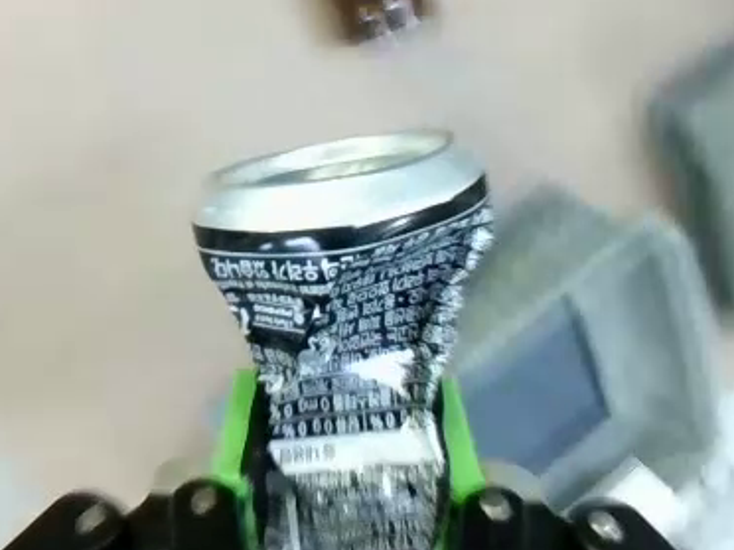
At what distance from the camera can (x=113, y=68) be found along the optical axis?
0.366m

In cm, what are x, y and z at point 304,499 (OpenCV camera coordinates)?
(-1.1, 4.2, 12.8)

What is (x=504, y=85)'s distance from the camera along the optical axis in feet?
1.461

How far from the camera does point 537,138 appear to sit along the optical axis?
0.461m

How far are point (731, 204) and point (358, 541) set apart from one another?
41.7 cm

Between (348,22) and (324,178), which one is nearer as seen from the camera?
(324,178)

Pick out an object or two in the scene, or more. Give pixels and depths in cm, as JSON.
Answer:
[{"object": "silver-topped can", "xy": [346, 255], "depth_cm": 11.7}]

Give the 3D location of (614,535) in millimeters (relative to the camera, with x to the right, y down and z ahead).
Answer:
(41, 43, 109)

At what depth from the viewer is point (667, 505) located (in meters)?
0.467

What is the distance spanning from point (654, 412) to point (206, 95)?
1.274 feet

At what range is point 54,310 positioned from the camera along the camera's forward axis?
1.264ft

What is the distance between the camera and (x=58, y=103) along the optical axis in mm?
361

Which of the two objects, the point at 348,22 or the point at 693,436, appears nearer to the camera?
the point at 348,22

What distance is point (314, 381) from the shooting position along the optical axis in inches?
5.09

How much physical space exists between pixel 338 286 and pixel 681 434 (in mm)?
456

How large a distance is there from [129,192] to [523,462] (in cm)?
33.5

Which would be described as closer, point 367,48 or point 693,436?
point 367,48

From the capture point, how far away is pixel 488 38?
17.10 inches
